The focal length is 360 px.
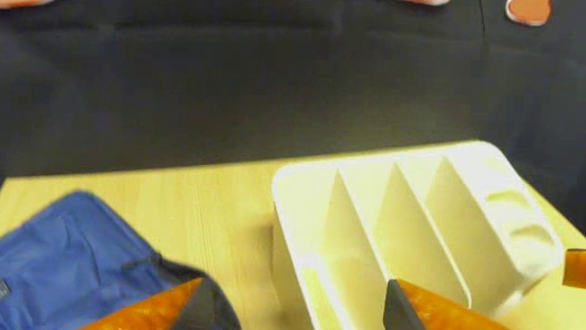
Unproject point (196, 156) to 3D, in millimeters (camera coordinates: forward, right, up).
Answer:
(630, -176, 16)

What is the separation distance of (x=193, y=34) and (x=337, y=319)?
18.50 inches

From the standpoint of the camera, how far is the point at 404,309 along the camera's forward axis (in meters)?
0.12

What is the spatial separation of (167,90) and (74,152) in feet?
0.75

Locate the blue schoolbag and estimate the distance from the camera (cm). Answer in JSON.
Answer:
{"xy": [61, 272], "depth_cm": 31.9}

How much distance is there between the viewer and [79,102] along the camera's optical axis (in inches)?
18.66

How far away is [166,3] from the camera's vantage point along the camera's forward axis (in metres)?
0.40

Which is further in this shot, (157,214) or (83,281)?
(157,214)

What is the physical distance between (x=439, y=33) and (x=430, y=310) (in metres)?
0.58

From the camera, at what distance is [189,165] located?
64.1cm

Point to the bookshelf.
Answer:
(404,217)

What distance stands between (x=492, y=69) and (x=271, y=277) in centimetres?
63.5

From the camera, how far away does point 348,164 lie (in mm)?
417

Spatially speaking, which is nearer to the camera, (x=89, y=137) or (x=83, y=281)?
(x=83, y=281)

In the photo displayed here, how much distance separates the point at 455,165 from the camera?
0.42 m

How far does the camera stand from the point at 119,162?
59.1 centimetres

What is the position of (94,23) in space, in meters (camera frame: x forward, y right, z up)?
(0.387, -0.268, 0.212)

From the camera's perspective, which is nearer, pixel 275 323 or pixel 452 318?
pixel 452 318

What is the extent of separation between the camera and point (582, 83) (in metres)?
0.77
